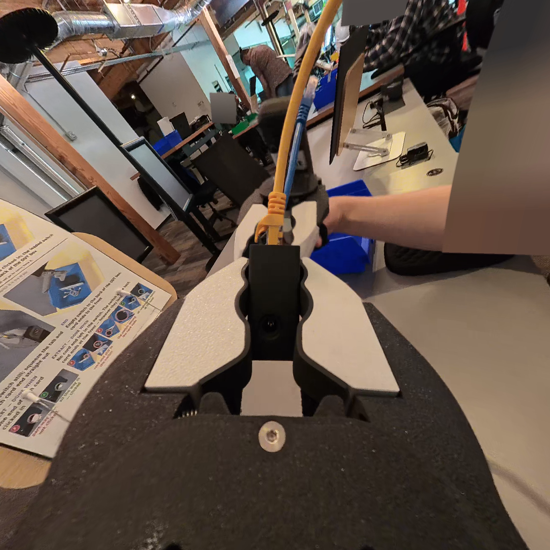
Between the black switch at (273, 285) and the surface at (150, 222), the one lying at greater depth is the surface at (150, 222).
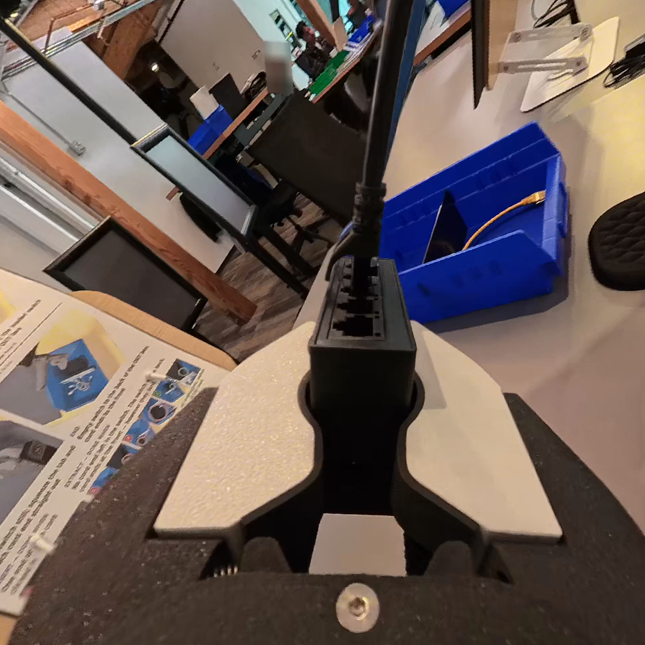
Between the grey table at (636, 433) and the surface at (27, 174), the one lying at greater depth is the surface at (27, 174).
